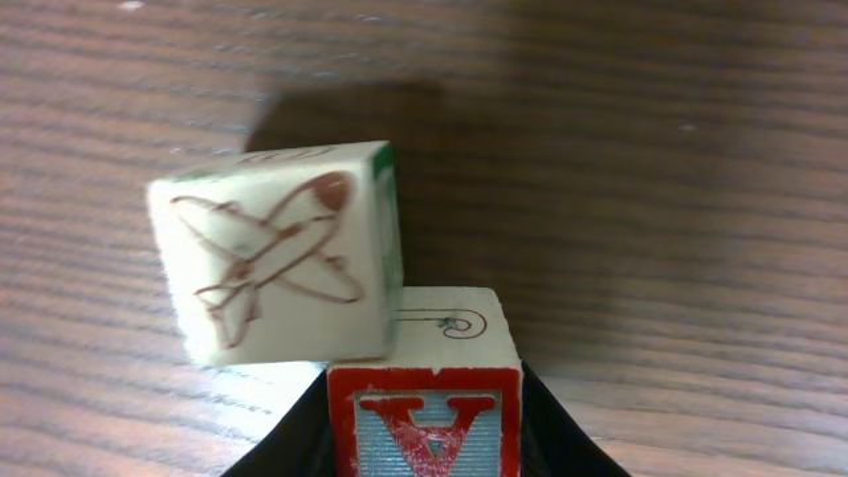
### If this photo were mirrored left to right, would the airplane drawing end up on the left half?
no

### For a person facing the camera, which one is on their right, the airplane drawing or the block seen at (x=425, y=403)?
the airplane drawing

### Compared with the block seen at (x=425, y=403), does the airplane drawing have more room between it and the photo's top edge?
no

